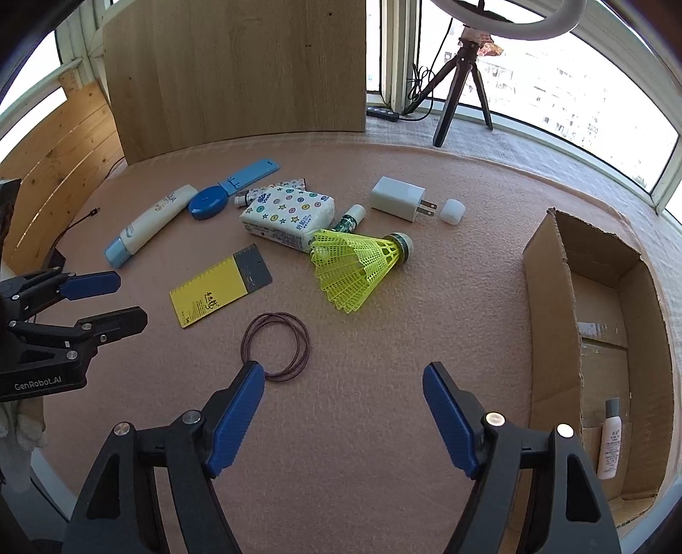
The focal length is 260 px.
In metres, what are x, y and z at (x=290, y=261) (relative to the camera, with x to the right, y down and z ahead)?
(-0.047, -0.030, 0.229)

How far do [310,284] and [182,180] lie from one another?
0.998 ft

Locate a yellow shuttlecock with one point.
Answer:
[360,269]

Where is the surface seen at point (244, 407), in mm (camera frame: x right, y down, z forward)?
(-36, 41, 85)

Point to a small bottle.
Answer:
(612, 443)

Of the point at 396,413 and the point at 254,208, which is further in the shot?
the point at 254,208

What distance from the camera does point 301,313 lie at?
20.3 cm

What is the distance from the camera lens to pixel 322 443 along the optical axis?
153 mm

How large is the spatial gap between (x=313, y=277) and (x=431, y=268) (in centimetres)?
10.1

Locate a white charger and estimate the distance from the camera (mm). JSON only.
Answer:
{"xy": [399, 198], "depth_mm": 234}

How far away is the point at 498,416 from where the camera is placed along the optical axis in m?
0.068

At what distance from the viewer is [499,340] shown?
0.182m

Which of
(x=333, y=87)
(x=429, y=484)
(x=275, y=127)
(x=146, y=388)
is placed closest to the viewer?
(x=429, y=484)

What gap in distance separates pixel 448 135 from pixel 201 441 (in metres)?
0.487

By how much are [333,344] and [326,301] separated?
0.118 ft

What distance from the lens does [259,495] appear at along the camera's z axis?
0.437ft

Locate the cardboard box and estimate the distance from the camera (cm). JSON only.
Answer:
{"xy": [550, 307], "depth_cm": 15.4}

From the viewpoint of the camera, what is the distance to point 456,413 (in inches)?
2.93

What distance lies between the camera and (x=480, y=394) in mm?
162

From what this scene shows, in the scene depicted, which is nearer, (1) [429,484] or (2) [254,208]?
(1) [429,484]

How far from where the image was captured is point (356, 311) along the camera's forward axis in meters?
0.201

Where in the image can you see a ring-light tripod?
(459, 84)
